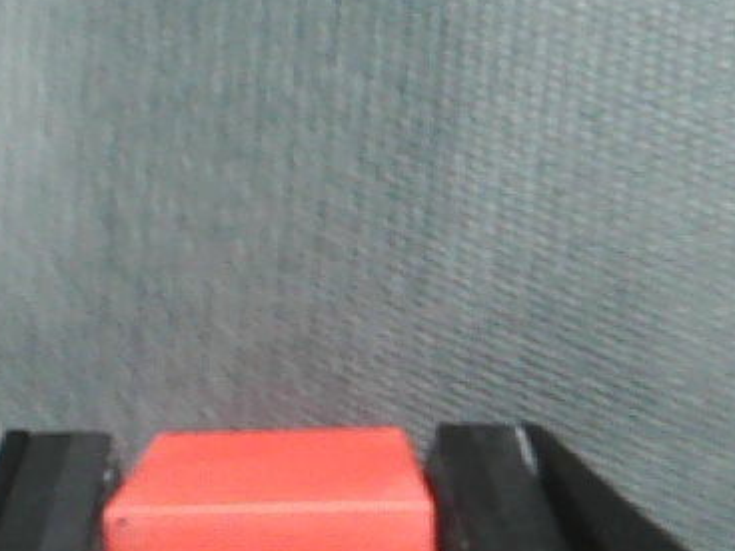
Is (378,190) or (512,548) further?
(378,190)

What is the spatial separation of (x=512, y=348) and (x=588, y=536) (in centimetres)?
4.0

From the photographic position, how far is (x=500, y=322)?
128mm

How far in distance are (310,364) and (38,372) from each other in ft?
0.114

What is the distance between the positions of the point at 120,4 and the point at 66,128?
0.017 m

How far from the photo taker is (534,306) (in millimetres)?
129

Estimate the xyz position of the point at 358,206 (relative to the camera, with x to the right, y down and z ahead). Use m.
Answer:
(-0.001, -0.009, 0.125)

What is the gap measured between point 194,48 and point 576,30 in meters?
0.048

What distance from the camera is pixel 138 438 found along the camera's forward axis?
0.125 metres

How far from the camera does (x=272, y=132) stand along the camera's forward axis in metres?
0.123

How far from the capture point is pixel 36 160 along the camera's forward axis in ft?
0.396

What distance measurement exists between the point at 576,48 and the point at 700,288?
3.4 centimetres

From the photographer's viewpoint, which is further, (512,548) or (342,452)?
(342,452)

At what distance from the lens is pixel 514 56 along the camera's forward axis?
12.6 centimetres

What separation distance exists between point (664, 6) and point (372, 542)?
0.077 meters

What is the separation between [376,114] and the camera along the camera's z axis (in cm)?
12.5

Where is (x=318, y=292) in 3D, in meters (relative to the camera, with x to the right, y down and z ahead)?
(-0.006, 0.002, 0.126)

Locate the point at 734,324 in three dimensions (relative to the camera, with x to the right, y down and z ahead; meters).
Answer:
(0.046, 0.006, 0.131)

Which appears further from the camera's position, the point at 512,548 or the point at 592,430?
the point at 592,430

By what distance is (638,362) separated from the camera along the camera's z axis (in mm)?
130

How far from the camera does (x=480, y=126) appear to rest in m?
0.126
